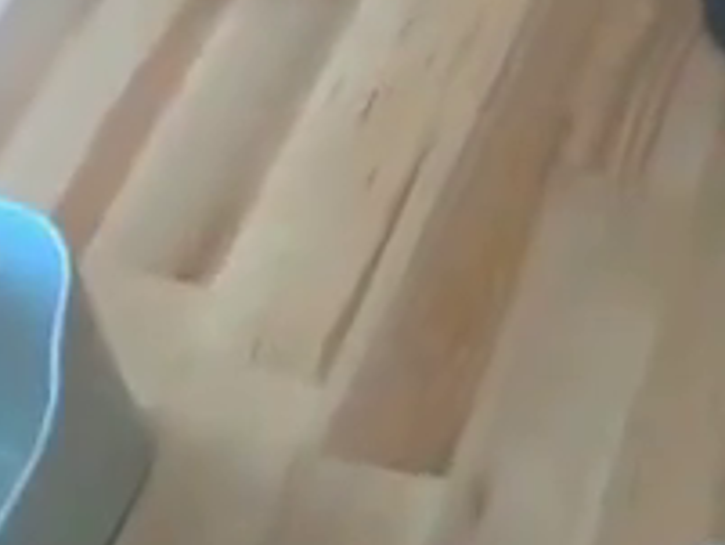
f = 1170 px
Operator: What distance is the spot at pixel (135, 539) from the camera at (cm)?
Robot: 33.5 centimeters
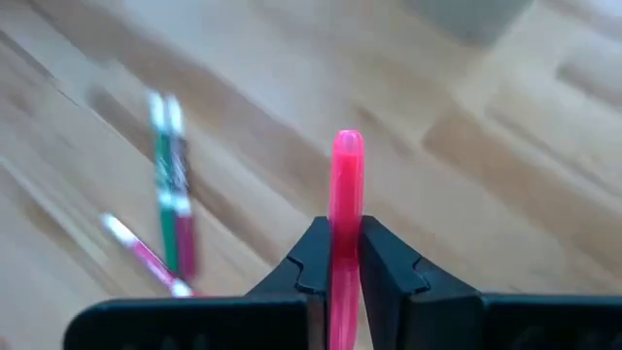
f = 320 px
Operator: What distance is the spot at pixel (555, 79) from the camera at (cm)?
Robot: 21.4 centimeters
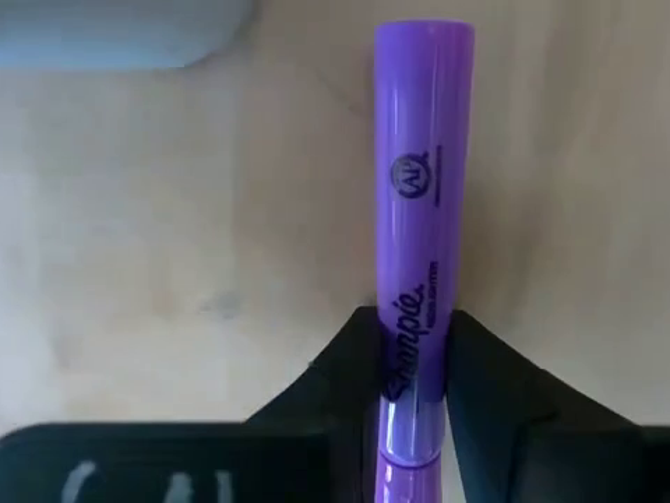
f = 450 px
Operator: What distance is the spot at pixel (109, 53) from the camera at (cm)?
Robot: 9.0 centimeters
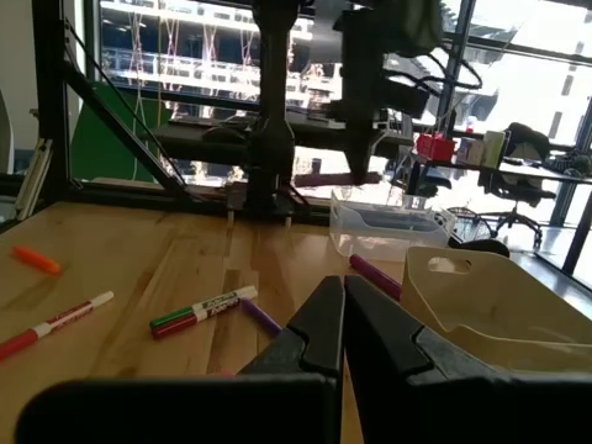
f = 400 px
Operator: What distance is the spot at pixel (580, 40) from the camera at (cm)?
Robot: 322.3 centimeters
